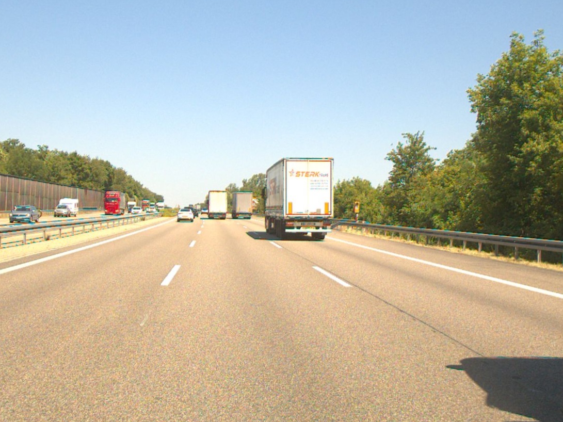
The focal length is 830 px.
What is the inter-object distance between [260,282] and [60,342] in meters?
8.39

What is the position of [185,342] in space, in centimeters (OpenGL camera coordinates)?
(-110, -143, -946)

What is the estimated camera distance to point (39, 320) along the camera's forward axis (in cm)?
1112

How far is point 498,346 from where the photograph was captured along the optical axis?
9.57m

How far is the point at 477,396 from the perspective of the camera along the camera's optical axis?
6.99 metres

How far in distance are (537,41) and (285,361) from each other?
32.8 metres

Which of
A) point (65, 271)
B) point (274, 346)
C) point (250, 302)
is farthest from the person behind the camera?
point (65, 271)

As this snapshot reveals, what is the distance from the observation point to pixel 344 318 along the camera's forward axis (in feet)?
38.7

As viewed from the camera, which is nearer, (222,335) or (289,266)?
(222,335)

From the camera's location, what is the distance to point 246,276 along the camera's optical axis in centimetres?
1896

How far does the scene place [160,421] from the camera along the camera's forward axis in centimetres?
603

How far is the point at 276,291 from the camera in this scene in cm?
1544

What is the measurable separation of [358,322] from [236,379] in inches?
163

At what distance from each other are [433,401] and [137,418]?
237 centimetres

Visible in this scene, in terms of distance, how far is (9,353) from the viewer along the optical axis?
8.56m

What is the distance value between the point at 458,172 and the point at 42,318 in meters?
46.0

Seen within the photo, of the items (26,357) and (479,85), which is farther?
(479,85)

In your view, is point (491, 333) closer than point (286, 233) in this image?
Yes

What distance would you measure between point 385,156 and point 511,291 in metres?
47.8

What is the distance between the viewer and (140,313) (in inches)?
469

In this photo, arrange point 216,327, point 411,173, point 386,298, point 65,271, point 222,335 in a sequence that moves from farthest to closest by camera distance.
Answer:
point 411,173 → point 65,271 → point 386,298 → point 216,327 → point 222,335

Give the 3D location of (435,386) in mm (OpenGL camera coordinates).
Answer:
(1340, -1452, -7319)

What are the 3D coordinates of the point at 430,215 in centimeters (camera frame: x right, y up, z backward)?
(909, -24, -5123)
